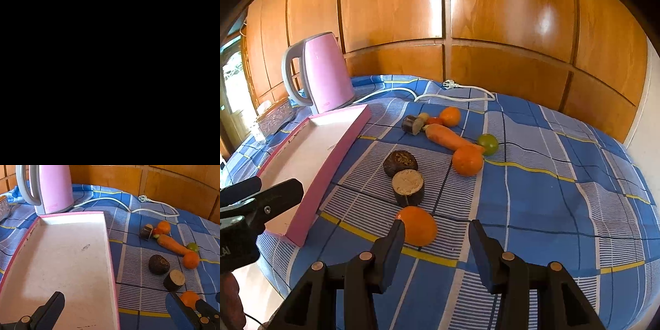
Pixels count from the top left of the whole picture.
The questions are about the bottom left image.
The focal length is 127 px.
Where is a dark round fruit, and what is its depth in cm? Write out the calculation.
Location: (158, 264)
Edge pixels: (159, 254), (159, 275)
Apparent size = 275 - 254 = 21 px
Actual size ≈ 4.0 cm
Distance = focal length · actual size / apparent size = 127 · 4.0 / 21 = 24.2 cm
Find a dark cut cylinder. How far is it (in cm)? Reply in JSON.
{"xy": [174, 280], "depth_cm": 19.3}
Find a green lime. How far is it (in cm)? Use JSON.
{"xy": [192, 247], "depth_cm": 27.7}
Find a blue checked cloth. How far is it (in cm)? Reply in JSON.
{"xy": [218, 246], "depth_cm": 34.0}
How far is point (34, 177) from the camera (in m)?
0.248
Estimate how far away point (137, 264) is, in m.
0.244
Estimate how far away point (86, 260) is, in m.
0.235
